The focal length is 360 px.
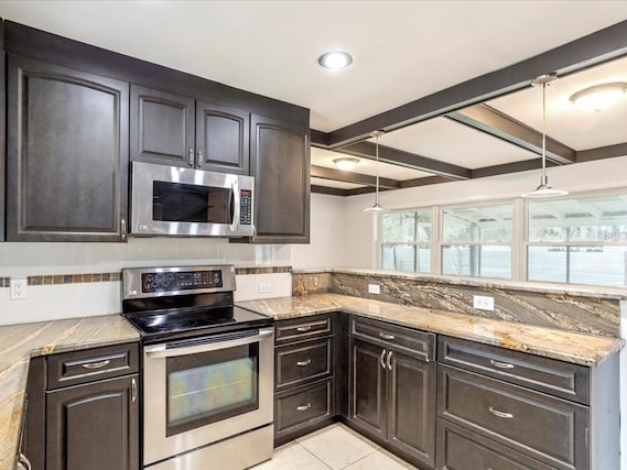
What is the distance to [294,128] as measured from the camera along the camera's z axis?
2.76m

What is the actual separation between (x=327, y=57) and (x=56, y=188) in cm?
161

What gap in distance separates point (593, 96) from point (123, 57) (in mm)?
2999

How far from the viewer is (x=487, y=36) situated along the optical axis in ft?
5.86

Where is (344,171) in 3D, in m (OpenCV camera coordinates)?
(0.45, -0.95, 5.33)

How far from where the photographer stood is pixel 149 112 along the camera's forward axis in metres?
2.10

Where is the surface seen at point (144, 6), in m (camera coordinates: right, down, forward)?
(-0.74, -1.00, 1.53)

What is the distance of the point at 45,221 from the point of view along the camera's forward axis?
1.81 metres

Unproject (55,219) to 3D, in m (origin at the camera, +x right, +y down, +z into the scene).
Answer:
(-1.36, -0.08, 1.84)

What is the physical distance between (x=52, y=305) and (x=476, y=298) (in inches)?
106

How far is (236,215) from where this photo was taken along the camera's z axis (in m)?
2.41

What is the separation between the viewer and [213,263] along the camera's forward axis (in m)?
2.72

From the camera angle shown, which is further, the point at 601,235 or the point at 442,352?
the point at 601,235

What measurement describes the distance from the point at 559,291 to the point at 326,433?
182 centimetres

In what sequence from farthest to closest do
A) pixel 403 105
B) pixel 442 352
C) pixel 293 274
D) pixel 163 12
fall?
1. pixel 293 274
2. pixel 403 105
3. pixel 442 352
4. pixel 163 12

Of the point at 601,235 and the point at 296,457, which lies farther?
the point at 601,235

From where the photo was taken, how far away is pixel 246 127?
2.49 m

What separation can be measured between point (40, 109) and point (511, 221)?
5.23 metres

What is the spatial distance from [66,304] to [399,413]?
220cm

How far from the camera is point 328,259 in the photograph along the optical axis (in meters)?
7.28

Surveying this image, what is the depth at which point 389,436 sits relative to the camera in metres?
2.38

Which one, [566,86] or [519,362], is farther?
[566,86]

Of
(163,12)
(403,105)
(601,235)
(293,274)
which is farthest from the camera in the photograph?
(601,235)
